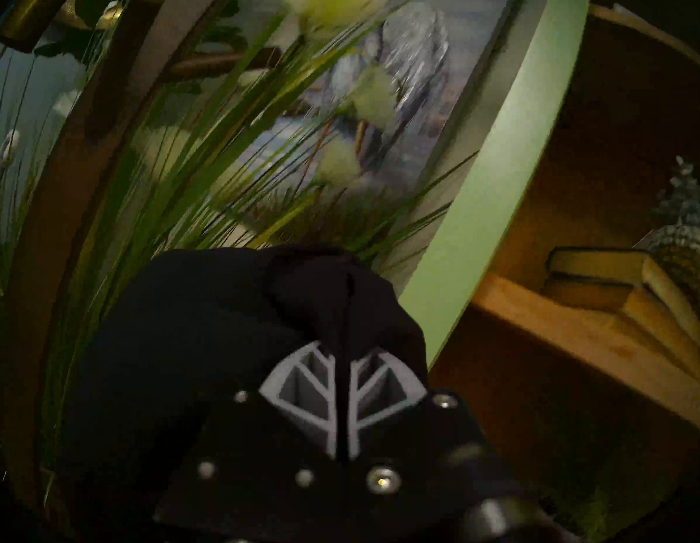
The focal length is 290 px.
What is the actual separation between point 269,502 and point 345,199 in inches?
24.71

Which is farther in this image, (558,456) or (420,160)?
(420,160)

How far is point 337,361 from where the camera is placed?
0.338ft

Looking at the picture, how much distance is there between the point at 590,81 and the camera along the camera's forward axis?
332mm

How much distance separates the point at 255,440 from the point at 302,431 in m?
0.011

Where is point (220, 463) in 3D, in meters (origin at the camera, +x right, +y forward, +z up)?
(-0.026, 0.053, -0.039)

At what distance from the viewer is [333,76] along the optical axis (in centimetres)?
76.3

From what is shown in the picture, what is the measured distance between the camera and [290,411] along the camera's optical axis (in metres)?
0.071

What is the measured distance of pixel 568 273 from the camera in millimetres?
295

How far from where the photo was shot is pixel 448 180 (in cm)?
56.9

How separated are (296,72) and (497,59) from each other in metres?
0.559

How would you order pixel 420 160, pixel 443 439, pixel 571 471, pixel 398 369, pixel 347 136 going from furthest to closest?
pixel 347 136 → pixel 420 160 → pixel 571 471 → pixel 398 369 → pixel 443 439

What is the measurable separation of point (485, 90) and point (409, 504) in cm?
75.8

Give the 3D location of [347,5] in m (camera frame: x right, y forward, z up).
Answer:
(-0.001, 0.218, 0.239)

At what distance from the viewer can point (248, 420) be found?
66 millimetres

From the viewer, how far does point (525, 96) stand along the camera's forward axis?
23.6 cm

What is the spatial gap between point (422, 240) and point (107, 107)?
521 millimetres

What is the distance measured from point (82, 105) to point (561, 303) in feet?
1.720

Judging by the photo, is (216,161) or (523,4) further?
(523,4)

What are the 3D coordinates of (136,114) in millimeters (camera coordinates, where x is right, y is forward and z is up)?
(-210, 238, 155)

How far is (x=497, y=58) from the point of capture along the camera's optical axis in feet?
1.919

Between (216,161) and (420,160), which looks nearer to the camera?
(216,161)

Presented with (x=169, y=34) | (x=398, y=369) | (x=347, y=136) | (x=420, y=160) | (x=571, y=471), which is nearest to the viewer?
(x=398, y=369)
